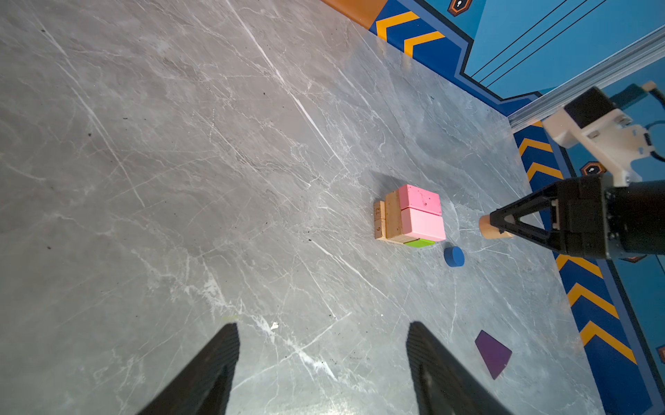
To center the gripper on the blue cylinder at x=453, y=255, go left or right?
right
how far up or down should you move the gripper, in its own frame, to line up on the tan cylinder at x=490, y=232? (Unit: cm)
7.6 centimetres down
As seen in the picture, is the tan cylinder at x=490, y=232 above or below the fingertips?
above
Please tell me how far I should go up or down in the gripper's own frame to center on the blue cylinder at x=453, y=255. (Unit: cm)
14.6 centimetres down
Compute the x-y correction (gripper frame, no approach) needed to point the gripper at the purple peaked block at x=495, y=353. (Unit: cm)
25.3 centimetres right; 24.8 centimetres down
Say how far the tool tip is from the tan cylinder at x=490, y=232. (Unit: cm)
approximately 29.4 centimetres
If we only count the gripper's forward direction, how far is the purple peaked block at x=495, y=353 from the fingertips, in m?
approximately 0.148 metres
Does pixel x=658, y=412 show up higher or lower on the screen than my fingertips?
lower
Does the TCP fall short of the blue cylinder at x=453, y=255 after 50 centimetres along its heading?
no
